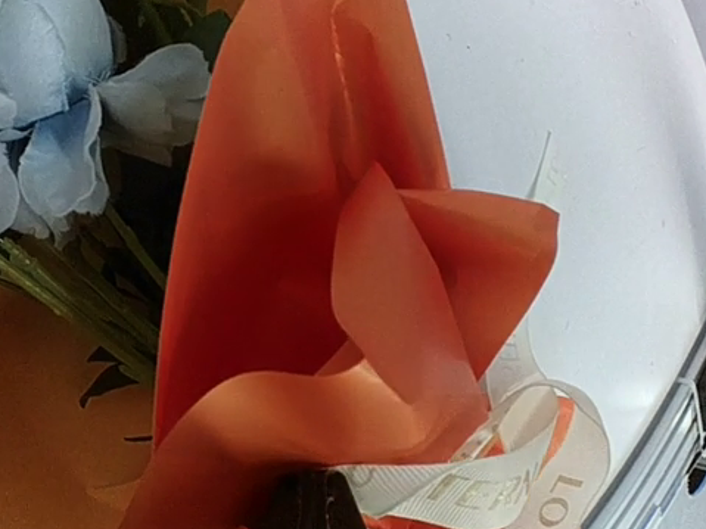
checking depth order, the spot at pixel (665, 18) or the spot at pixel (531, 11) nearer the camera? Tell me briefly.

The spot at pixel (531, 11) is nearer.

